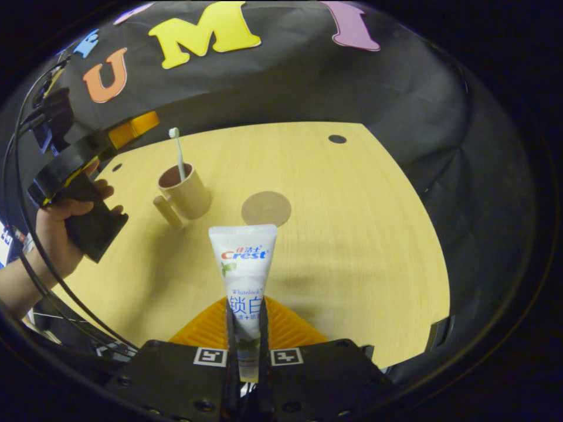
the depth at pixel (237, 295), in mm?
111 mm
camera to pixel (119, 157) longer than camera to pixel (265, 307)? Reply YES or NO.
YES
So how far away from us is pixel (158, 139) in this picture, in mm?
572 mm
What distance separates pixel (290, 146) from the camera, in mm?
463 mm
